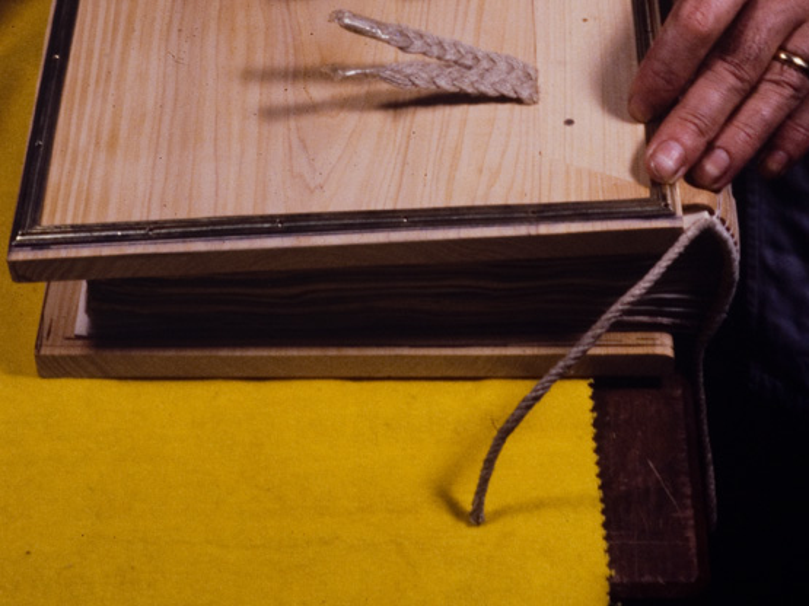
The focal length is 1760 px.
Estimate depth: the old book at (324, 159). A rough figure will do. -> roughly 782 millimeters
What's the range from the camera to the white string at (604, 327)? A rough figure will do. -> roughly 765 millimeters
